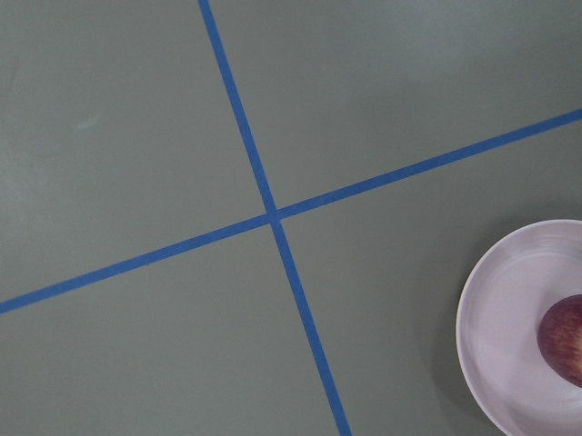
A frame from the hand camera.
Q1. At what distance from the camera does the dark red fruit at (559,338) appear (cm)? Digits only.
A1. 34.3

